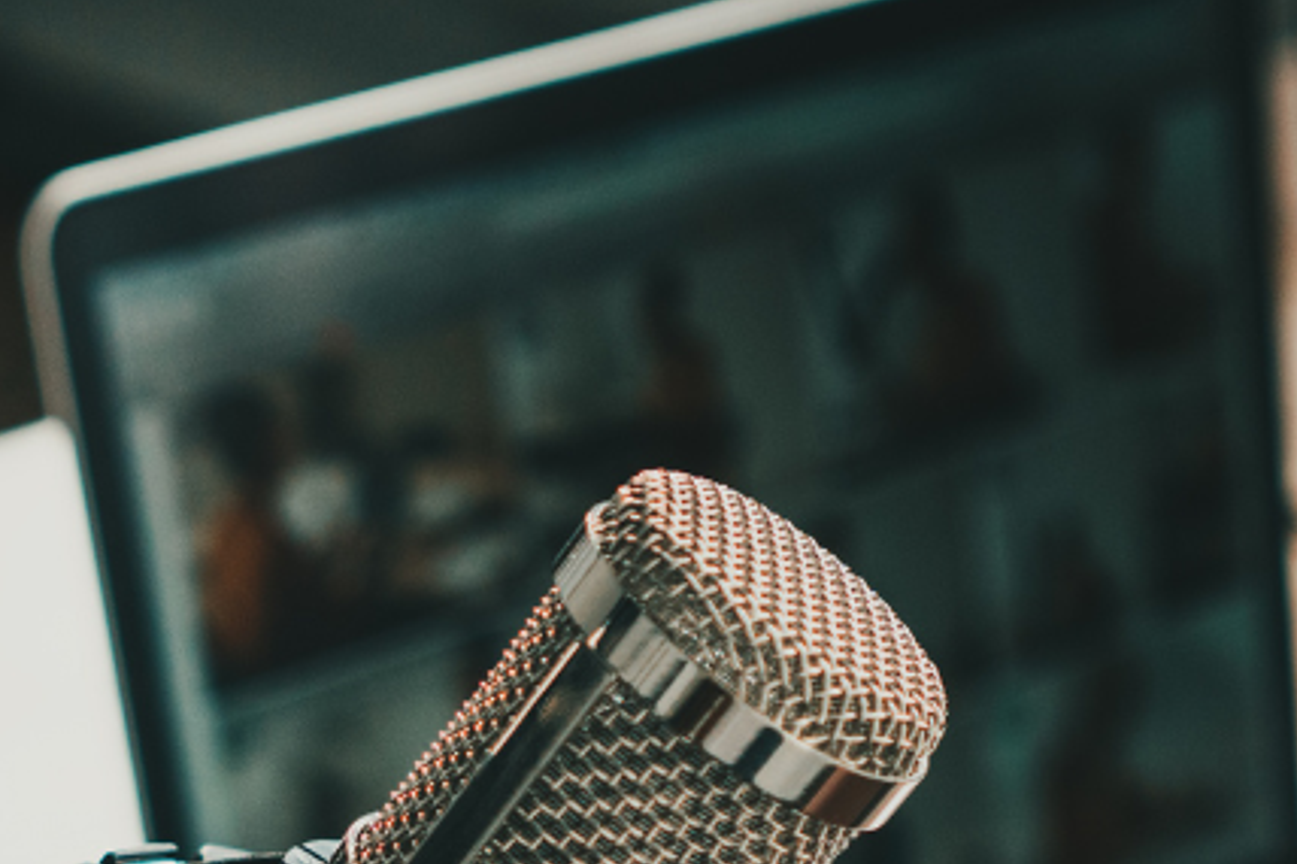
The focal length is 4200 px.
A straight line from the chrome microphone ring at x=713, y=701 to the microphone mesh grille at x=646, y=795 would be 0.016 m long.
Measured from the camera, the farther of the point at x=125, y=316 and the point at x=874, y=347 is the point at x=874, y=347.
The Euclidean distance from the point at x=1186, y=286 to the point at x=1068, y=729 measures 0.109 m.
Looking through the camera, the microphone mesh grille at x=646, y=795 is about 0.479 m away.
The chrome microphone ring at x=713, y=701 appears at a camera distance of 0.470 m.
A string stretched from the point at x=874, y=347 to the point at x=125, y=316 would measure 0.197 m.
